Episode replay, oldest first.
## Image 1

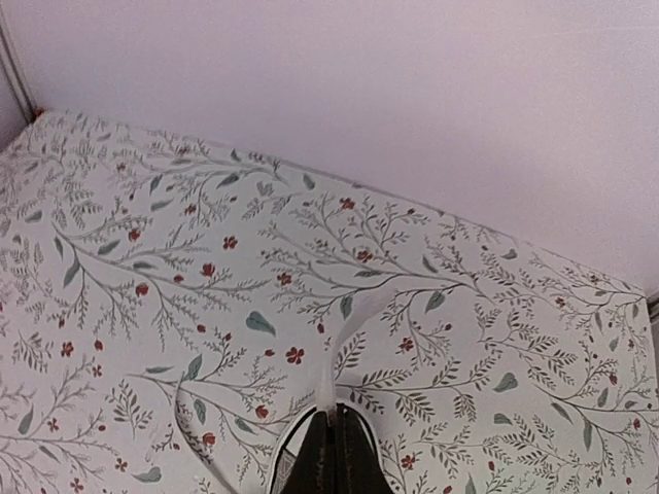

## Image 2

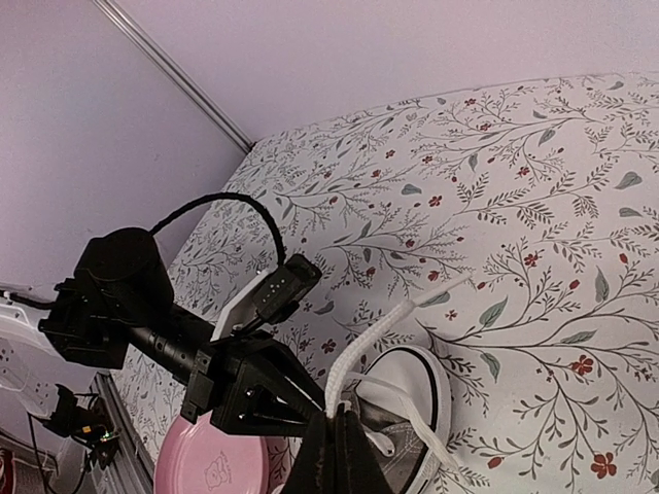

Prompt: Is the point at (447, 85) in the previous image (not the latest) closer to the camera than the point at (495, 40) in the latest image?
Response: yes

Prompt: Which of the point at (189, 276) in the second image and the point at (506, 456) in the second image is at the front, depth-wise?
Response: the point at (506, 456) in the second image

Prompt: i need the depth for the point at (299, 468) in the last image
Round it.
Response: roughly 6 cm

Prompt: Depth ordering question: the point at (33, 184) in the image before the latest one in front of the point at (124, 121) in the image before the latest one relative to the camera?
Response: yes

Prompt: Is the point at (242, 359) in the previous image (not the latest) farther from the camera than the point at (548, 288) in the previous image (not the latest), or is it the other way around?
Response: the point at (548, 288) in the previous image (not the latest)

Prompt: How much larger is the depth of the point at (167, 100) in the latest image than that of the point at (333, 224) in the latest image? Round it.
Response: roughly 31 cm

